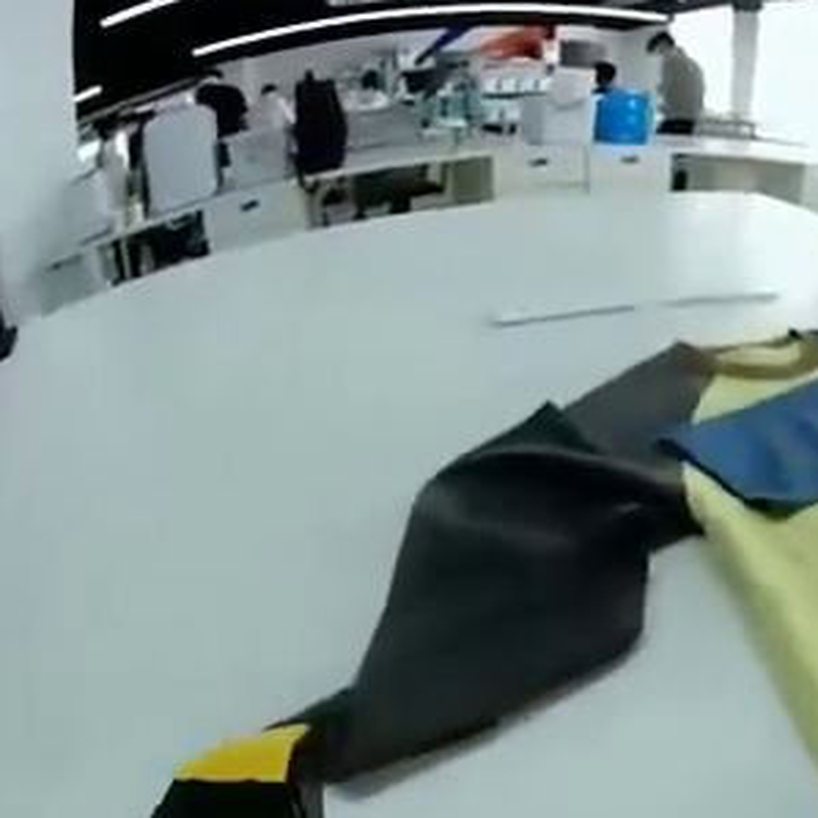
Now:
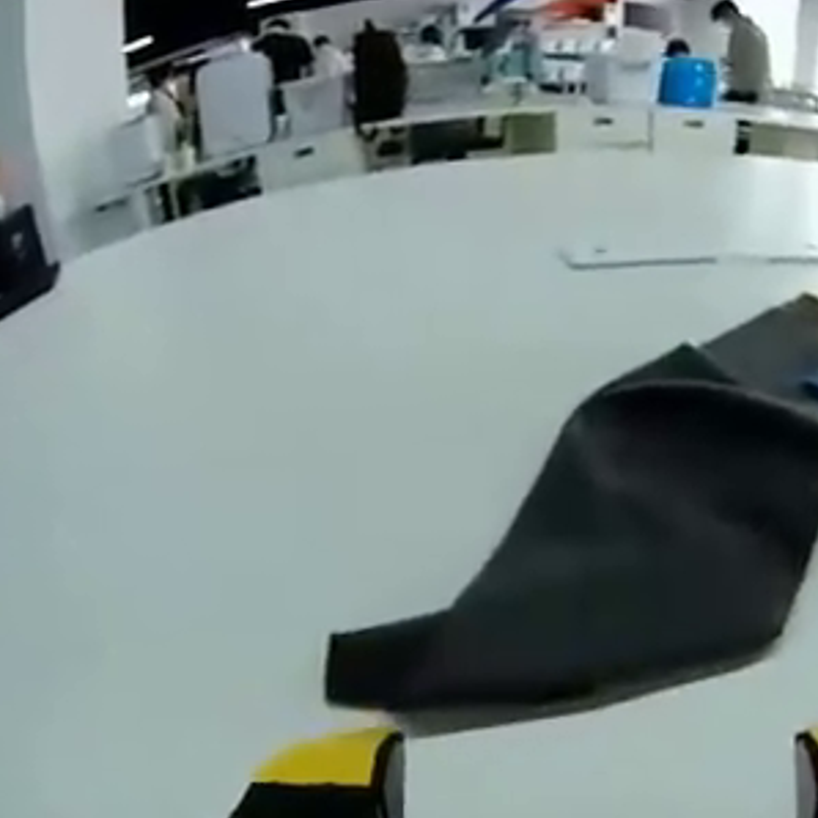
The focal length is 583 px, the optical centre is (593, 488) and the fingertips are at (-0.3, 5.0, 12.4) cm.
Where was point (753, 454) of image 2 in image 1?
[594, 517]
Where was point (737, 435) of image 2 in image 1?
[579, 499]
